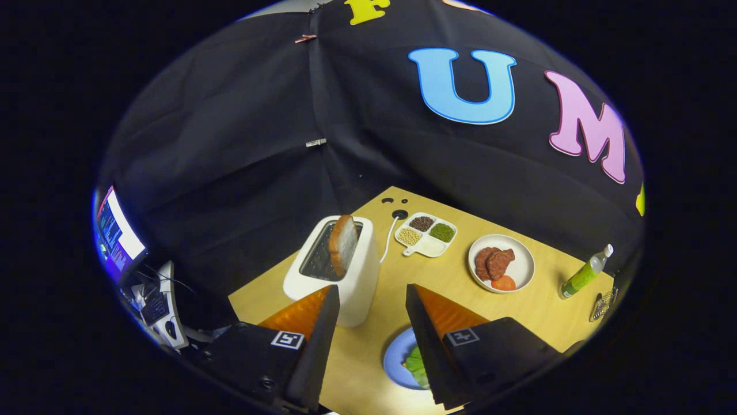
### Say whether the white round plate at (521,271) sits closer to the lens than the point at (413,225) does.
yes

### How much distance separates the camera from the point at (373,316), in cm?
It's 35.3 centimeters away.

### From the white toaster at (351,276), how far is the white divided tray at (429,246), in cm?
About 28.9 centimeters.

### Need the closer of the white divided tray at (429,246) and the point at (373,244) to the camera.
The point at (373,244), by the look of it.

